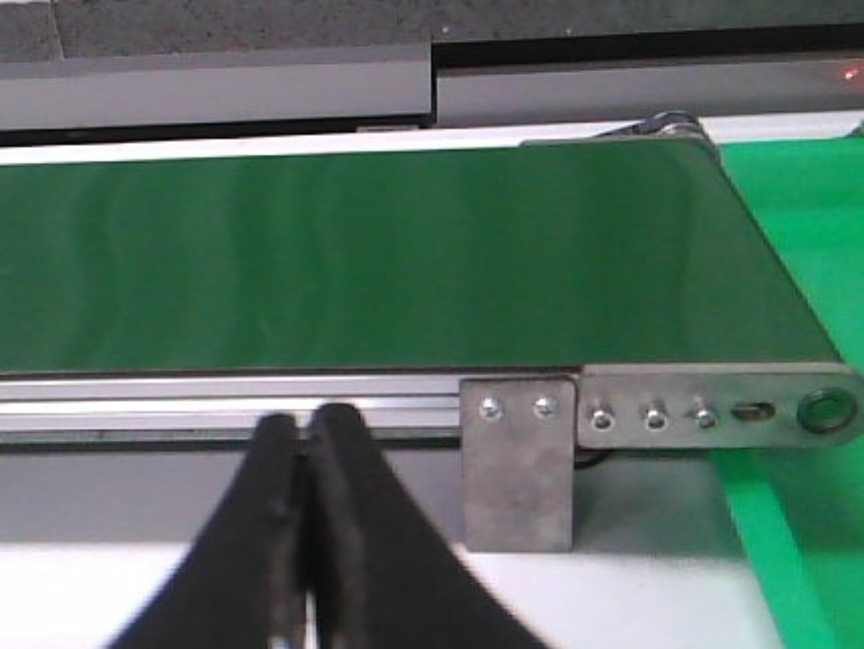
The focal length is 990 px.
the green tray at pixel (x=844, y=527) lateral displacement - right 17 centimeters
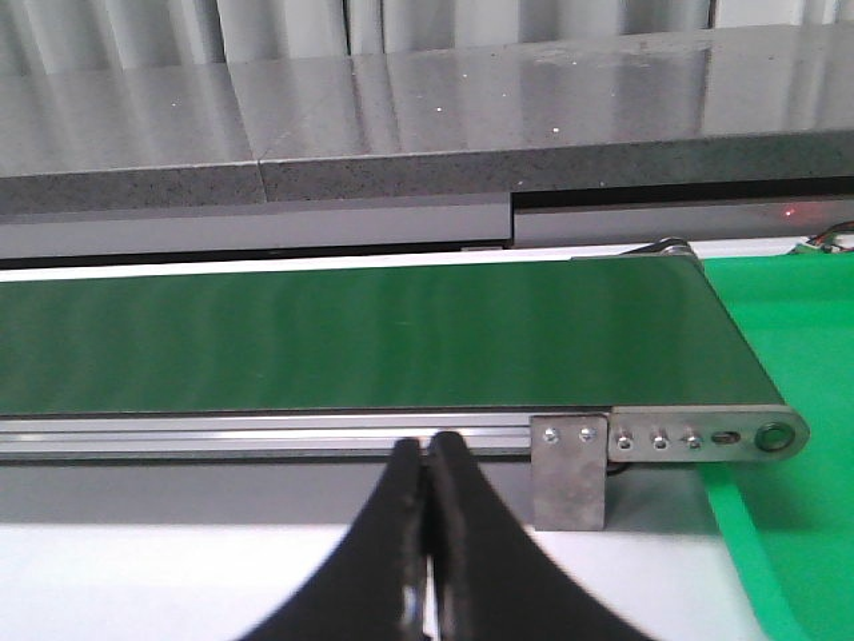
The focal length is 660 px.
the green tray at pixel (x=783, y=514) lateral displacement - right 17 centimeters
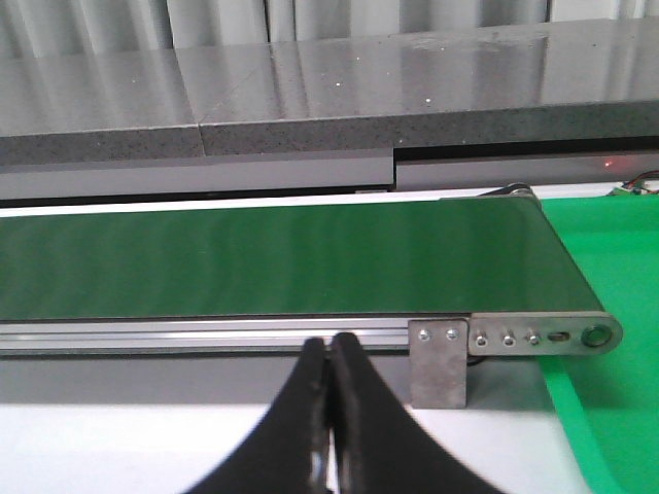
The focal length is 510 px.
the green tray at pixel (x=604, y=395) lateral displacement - right 17 centimeters
